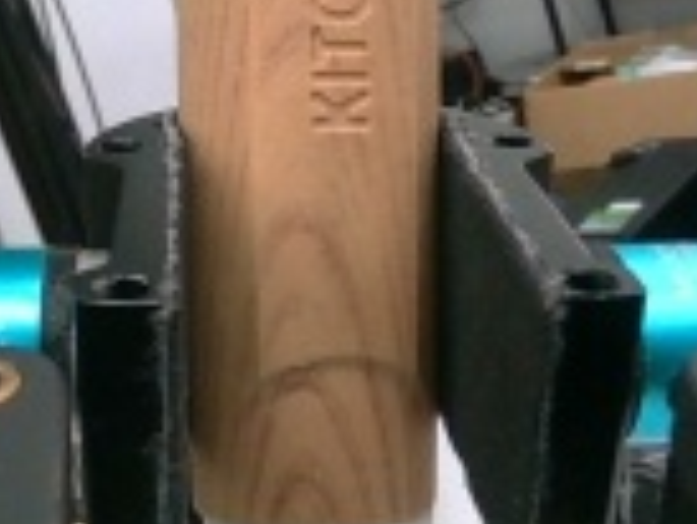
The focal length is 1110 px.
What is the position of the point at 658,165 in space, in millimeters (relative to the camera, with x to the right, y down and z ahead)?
(493, -161, 1870)

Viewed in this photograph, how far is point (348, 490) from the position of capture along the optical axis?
98mm

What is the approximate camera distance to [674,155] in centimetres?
188.4

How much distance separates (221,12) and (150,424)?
38 mm

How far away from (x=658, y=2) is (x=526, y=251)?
10.278ft

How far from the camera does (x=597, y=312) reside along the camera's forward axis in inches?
3.03

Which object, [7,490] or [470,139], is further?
[470,139]

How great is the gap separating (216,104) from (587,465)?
1.67 inches

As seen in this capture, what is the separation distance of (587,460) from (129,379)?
32mm

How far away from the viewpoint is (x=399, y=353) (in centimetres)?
10.0

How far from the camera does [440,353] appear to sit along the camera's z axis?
10.4 cm

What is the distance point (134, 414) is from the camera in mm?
76

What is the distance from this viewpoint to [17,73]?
143.0 centimetres

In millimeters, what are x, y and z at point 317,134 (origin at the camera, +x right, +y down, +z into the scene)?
(-3, -11, 96)

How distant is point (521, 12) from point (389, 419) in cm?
329.7

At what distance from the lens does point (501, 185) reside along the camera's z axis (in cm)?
9.1

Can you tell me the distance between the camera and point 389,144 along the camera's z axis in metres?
0.098

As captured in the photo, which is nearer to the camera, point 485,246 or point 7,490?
point 7,490

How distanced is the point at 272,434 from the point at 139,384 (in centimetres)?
2.5

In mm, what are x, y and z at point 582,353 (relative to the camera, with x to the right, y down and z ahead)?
(15, 6, 78)
